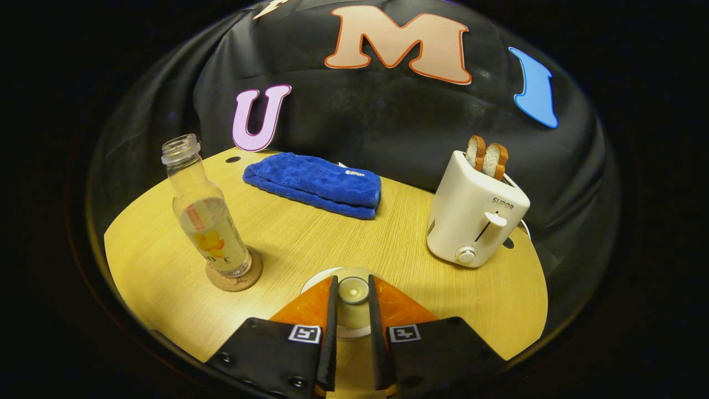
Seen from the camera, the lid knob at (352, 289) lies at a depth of 12.7 cm.
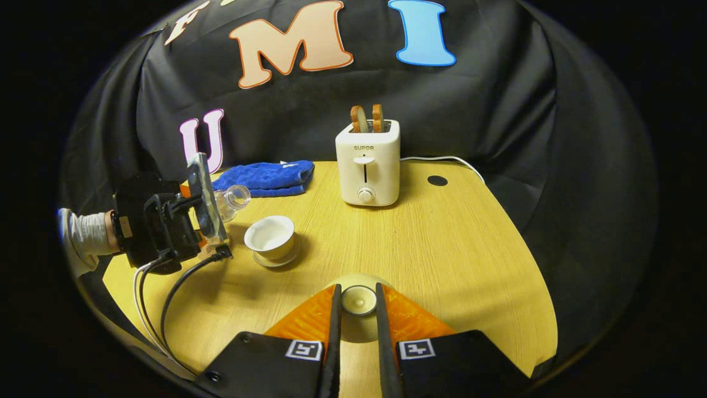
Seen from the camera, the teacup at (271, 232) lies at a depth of 33.3 cm.
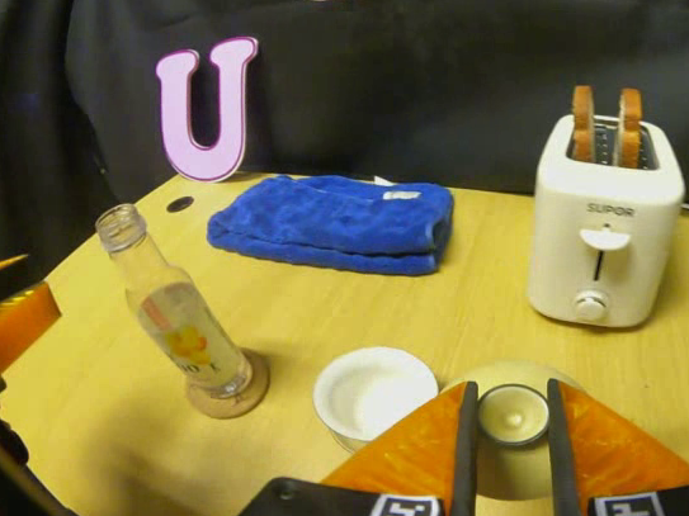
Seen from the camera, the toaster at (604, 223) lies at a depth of 25.4 cm.
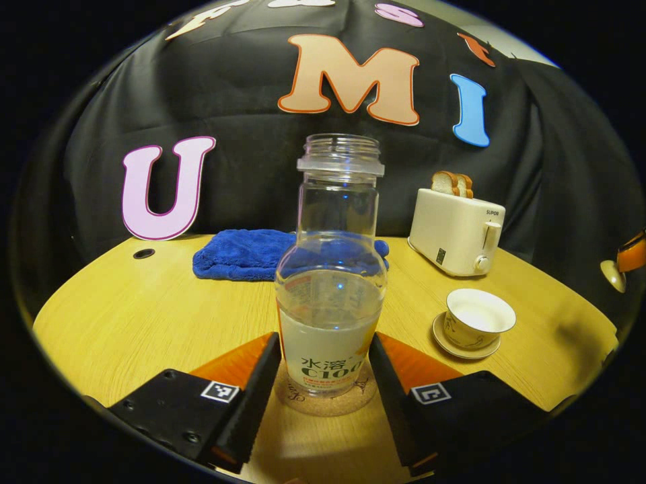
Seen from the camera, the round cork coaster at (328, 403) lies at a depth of 11.1 cm.
